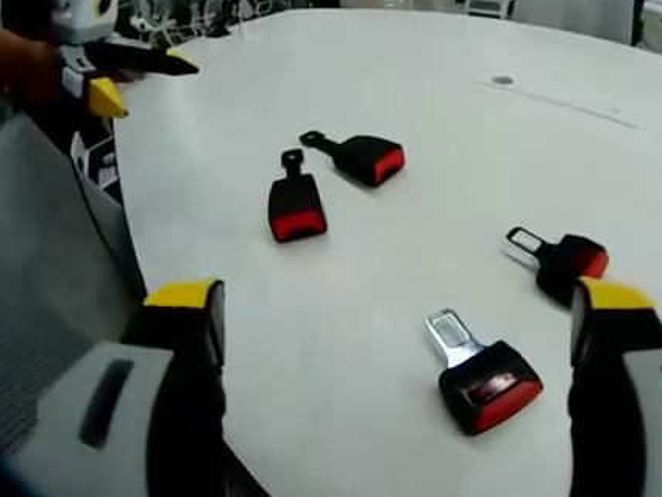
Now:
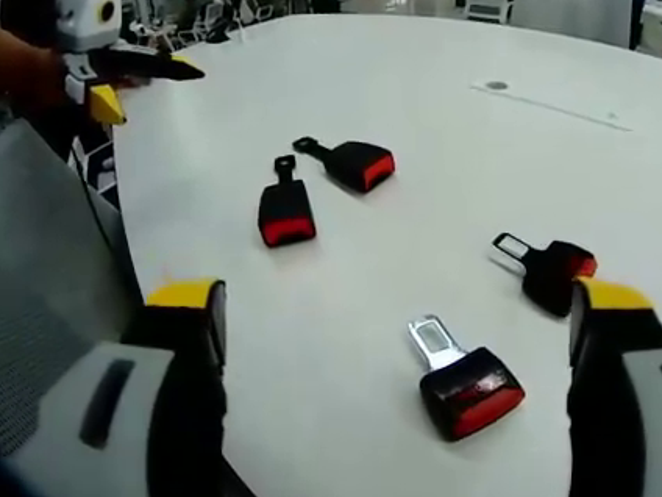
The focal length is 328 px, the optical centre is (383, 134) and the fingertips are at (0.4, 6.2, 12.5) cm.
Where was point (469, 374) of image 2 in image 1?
[488, 368]
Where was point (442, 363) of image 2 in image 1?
[460, 358]
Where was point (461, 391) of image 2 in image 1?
[481, 385]
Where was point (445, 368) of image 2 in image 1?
[464, 362]
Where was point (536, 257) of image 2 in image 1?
[549, 251]
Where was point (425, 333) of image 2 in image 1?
[442, 328]
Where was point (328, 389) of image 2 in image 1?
[344, 387]
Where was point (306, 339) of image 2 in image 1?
[320, 336]
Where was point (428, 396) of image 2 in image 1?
[447, 391]
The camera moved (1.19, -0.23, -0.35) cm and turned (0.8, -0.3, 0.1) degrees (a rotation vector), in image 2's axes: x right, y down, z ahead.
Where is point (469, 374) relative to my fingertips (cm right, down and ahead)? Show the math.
In image 1: (488, 368)
Lens distortion: too large to triangulate
Estimated depth ≈ 14.0 cm
Right of the camera ≈ 4.7 cm
Down from the camera ≈ 13.1 cm
From the fingertips = (right, down, depth) − fingertips = (4.7, 13.1, 14.0) − (0.4, 6.2, 12.5) = (4.3, 6.9, 1.5) cm
Would closing now pinch that exact spot? no
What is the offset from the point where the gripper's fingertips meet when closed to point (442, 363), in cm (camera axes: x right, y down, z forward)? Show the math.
In image 1: (460, 358)
Lens distortion: too large to triangulate
Estimated depth ≈ 16.5 cm
Right of the camera ≈ 3.7 cm
Down from the camera ≈ 14.2 cm
From the fingertips = (right, down, depth) − fingertips = (3.7, 14.2, 16.5) − (0.4, 6.2, 12.5) = (3.3, 8.0, 4.0) cm
Would closing now pinch that exact spot? no
